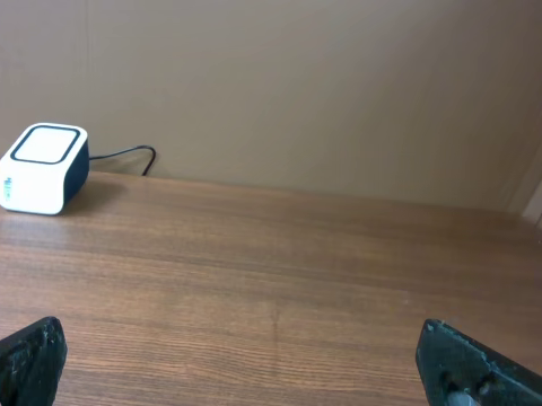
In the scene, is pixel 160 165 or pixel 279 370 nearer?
pixel 279 370

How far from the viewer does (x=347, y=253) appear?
1.615ft

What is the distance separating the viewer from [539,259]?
1.844 ft

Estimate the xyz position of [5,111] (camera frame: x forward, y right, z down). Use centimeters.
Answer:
(55.3, -42.9, -14.9)

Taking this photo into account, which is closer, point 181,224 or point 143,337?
point 143,337

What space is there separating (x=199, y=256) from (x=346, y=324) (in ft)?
0.594

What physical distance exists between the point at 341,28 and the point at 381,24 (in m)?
0.058

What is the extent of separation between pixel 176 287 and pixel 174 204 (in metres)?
0.188

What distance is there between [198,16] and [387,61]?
11.49 inches

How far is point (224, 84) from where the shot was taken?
565mm

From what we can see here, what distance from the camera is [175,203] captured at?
54.1 cm

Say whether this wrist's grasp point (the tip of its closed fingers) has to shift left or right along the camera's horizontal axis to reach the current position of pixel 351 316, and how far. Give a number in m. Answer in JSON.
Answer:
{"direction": "right", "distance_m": 0.090}

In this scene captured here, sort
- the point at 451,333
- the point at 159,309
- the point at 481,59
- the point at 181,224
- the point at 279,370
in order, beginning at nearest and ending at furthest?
the point at 451,333, the point at 279,370, the point at 159,309, the point at 181,224, the point at 481,59

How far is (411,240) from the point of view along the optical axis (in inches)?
21.77

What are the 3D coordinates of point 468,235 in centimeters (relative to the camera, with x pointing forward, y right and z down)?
(59.8, 30.7, 5.0)

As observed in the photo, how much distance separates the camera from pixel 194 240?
46.2 centimetres

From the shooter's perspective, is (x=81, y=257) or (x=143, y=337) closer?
(x=143, y=337)

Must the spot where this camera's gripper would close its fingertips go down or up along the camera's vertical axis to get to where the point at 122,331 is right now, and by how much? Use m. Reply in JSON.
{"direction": "down", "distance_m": 0.080}

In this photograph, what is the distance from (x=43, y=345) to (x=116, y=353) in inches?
9.58

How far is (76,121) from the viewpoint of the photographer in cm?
57.0

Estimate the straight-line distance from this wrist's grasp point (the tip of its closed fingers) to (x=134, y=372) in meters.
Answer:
0.233

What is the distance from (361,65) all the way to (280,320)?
40.8 cm

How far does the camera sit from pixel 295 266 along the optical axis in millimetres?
446

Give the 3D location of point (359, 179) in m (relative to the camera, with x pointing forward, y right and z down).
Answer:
(0.655, 0.153, -0.040)

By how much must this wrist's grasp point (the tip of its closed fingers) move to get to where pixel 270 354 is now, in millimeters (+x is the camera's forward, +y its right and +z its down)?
(227, 7, 99)

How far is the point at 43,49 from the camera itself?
52.0cm

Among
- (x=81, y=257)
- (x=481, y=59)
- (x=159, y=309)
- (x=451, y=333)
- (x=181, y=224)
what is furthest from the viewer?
(x=481, y=59)
